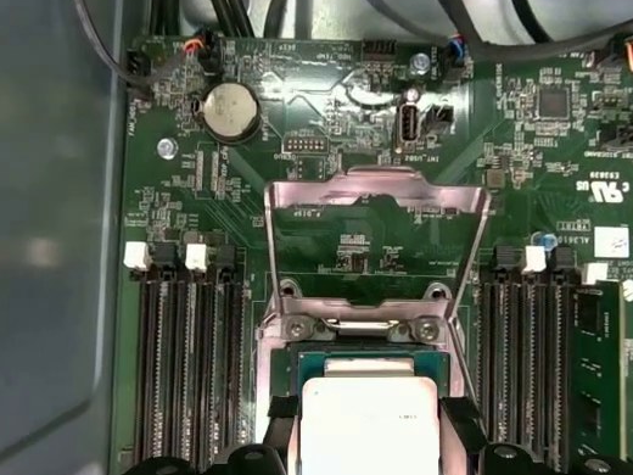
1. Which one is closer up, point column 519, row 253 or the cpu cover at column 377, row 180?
the cpu cover at column 377, row 180
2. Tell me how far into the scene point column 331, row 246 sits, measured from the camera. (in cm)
18 centimetres
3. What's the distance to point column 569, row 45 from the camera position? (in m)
0.17 metres
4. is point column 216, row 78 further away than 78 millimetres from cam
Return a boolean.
true
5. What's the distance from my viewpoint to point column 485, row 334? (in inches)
7 inches
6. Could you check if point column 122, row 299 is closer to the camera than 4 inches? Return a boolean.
false
